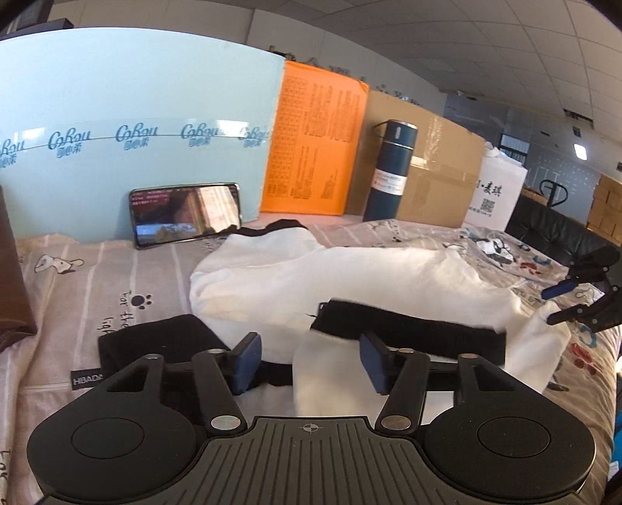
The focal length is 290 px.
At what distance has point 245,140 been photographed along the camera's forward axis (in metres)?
0.385

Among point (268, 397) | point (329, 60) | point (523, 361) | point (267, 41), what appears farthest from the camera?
point (329, 60)

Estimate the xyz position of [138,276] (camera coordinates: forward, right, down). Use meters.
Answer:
(0.245, -0.167, 0.008)

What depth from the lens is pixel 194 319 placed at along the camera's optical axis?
0.621 feet

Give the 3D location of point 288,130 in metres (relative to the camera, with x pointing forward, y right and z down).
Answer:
(0.471, -0.041, -0.243)

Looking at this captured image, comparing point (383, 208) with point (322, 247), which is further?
point (383, 208)

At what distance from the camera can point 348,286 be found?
0.301m

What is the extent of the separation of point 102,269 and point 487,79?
5265 millimetres

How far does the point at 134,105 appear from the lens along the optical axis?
0.252 metres

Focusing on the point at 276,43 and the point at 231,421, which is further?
the point at 276,43

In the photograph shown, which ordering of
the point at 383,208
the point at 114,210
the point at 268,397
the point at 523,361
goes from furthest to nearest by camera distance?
1. the point at 383,208
2. the point at 114,210
3. the point at 523,361
4. the point at 268,397

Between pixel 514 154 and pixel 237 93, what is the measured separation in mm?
6443

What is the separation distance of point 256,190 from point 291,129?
136 mm

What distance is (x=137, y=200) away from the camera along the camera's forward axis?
0.303m

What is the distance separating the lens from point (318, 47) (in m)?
3.417

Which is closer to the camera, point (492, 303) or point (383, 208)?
point (492, 303)

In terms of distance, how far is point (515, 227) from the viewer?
1.568m

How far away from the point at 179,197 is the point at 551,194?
10.630 feet

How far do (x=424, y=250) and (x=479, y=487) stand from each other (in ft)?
1.382

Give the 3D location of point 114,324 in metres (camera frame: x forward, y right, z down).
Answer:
(0.187, -0.155, 0.044)

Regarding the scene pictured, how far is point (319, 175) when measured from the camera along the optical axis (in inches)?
21.17

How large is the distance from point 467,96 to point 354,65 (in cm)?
261.8

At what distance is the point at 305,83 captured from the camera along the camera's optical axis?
439 mm
